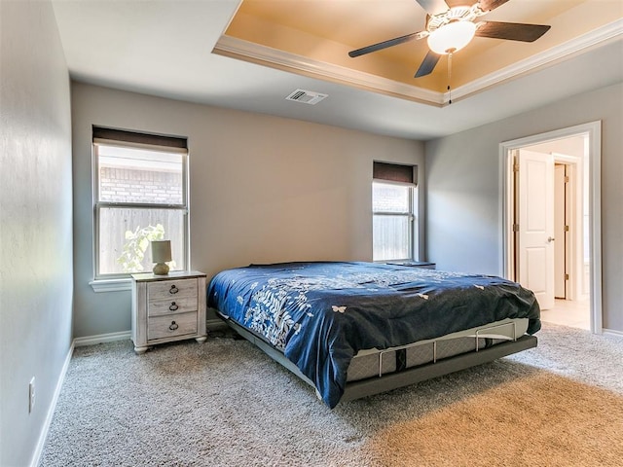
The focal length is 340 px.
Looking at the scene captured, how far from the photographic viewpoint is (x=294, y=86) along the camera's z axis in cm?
324

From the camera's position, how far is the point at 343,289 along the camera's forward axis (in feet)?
7.29

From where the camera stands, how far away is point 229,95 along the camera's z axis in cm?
348

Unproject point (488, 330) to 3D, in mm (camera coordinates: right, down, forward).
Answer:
(1234, 677, 2375)

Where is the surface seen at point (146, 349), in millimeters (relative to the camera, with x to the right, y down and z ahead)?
(-1419, 1000, 2924)

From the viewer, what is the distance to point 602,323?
3.36m

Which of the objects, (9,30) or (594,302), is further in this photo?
(594,302)

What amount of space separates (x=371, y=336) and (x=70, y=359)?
2.47 metres

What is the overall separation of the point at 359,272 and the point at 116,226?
7.90 feet

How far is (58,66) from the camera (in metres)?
2.39

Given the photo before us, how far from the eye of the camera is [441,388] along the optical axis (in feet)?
7.30

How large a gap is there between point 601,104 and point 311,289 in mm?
3501

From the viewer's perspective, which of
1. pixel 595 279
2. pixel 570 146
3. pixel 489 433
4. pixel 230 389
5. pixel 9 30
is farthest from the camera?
pixel 570 146

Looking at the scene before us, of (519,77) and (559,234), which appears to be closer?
(519,77)

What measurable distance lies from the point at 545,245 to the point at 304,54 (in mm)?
3998

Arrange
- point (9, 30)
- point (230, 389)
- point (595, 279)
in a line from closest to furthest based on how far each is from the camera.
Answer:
point (9, 30) < point (230, 389) < point (595, 279)

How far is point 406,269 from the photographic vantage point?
3.45 m

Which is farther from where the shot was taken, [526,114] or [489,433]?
[526,114]

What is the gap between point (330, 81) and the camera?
10.4 ft

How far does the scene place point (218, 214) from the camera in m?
3.74

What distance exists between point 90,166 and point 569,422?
4049 mm

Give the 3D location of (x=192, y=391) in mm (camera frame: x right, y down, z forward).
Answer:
(-774, 1027, 2207)

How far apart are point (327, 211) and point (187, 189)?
176 centimetres
